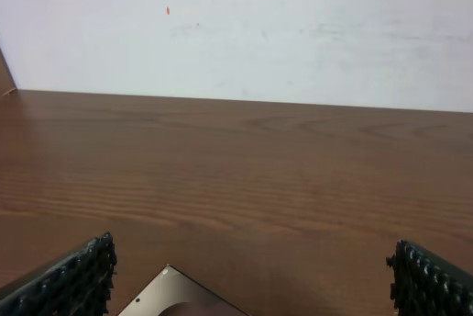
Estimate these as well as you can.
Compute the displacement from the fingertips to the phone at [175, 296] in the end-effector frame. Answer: 2.7 inches to the left; 5.6 inches down; 3.7 inches forward
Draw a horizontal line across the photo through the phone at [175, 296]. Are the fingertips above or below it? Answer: above
